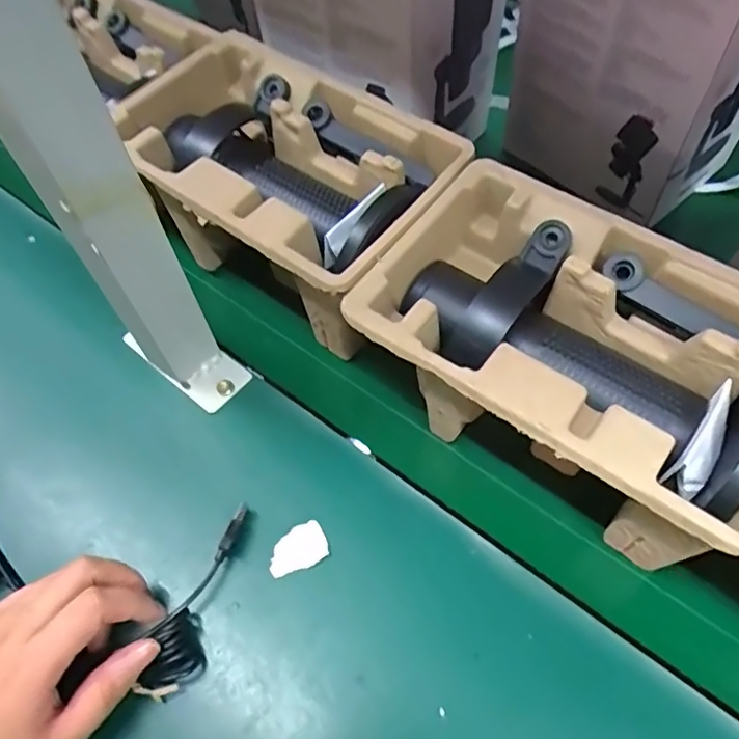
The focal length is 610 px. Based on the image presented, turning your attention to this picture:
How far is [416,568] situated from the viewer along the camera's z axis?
0.350 metres

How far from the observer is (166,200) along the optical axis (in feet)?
1.401

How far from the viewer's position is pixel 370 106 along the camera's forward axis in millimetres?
410

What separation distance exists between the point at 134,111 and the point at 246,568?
31.5 centimetres

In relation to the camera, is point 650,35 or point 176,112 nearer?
point 650,35

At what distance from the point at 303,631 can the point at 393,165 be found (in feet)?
0.932

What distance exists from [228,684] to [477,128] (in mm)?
470

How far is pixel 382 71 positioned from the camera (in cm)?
43.9

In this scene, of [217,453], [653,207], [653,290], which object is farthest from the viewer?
[653,207]

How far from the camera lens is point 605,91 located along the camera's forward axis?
426 mm

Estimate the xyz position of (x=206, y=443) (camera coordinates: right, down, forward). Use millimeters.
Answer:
(-112, 51, 414)

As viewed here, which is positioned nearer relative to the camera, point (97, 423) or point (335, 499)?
point (335, 499)

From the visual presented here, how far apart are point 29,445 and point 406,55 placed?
37.4 centimetres

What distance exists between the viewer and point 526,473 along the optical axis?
15.57 inches

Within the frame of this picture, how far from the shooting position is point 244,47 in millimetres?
448

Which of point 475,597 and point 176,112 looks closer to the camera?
point 475,597

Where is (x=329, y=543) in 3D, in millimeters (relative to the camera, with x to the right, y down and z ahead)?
(-24, 103, 361)

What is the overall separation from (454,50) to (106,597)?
0.422 metres

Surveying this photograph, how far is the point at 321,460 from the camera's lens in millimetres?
386

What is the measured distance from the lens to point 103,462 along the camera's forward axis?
0.423 metres

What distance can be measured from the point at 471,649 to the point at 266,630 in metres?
0.114

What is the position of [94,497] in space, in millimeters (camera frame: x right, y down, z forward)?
(-185, 87, 410)

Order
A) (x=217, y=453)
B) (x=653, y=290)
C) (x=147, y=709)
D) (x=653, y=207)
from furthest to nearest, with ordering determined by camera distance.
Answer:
(x=653, y=207)
(x=217, y=453)
(x=653, y=290)
(x=147, y=709)
